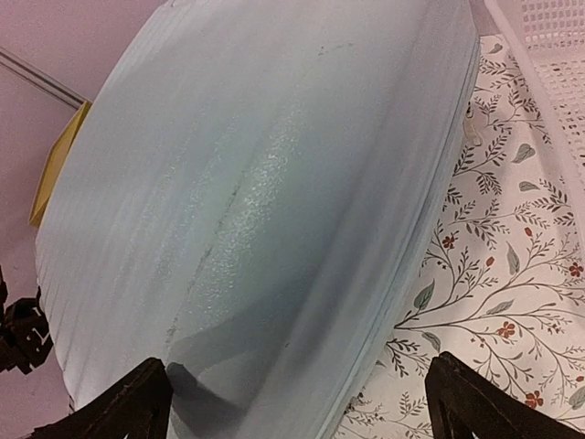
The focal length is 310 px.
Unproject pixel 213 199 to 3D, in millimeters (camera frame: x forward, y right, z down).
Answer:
(112, -30, -7)

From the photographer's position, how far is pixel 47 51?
468 millimetres

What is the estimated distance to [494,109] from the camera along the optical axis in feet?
0.981

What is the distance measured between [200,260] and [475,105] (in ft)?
1.170

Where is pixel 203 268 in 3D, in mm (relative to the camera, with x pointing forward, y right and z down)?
(102, -31, 17)

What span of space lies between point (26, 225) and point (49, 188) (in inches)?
9.08

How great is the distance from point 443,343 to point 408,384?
5.3cm

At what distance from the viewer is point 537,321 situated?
0.215 meters

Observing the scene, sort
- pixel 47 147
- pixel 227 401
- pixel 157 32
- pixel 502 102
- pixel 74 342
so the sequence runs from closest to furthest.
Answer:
pixel 227 401
pixel 74 342
pixel 157 32
pixel 502 102
pixel 47 147

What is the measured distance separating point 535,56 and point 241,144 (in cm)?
41.5

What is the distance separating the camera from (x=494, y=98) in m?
0.302

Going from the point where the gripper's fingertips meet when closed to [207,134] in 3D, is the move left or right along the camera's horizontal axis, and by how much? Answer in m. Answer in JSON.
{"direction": "left", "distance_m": 0.040}

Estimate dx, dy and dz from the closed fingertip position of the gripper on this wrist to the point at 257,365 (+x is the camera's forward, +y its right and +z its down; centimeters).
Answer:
(-0.9, -1.2, -0.9)

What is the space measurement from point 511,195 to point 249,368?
11.96 inches

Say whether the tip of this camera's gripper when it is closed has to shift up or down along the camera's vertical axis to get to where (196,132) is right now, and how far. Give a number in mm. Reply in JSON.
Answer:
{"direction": "up", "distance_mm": 92}

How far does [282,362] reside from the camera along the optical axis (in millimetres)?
85

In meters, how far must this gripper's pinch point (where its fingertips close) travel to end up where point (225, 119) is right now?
0.105

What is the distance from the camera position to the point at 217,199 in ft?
0.363

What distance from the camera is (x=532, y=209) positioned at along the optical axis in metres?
0.248

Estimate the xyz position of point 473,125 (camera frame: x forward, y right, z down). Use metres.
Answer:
(0.307, 0.207, -0.106)

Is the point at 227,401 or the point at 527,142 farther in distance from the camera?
the point at 527,142

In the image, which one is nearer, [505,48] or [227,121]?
[227,121]

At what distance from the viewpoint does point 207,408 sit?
83 millimetres

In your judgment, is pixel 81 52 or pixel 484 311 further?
pixel 81 52

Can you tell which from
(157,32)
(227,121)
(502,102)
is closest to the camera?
(227,121)

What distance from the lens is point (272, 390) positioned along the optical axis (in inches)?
3.27
